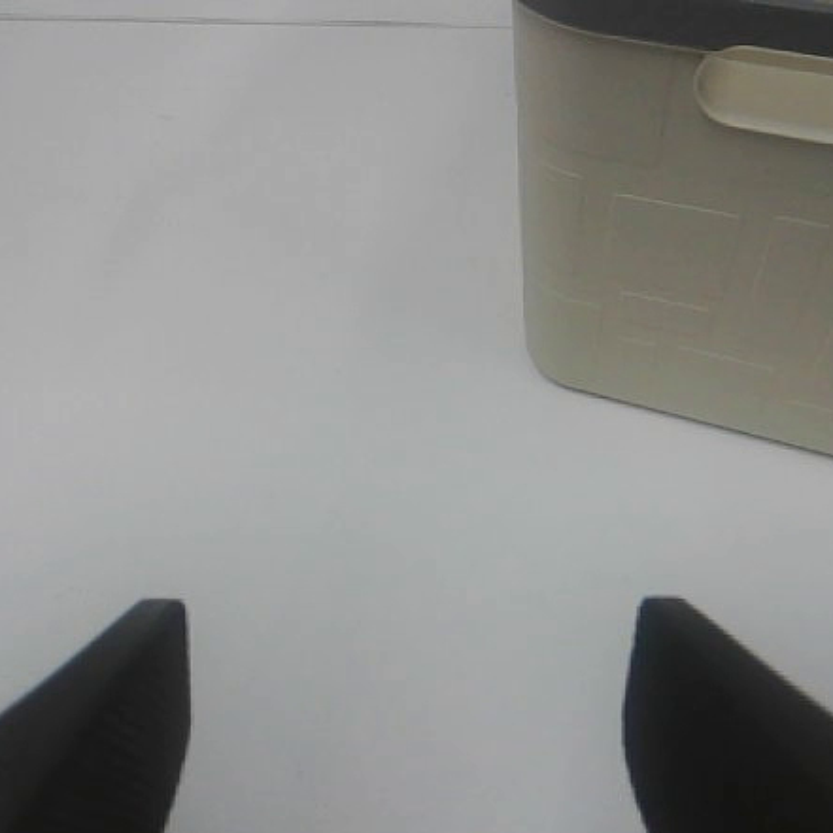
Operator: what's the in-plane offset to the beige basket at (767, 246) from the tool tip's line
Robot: 134 millimeters right, then 9 millimeters up
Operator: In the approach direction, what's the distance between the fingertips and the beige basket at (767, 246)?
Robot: 236 millimeters
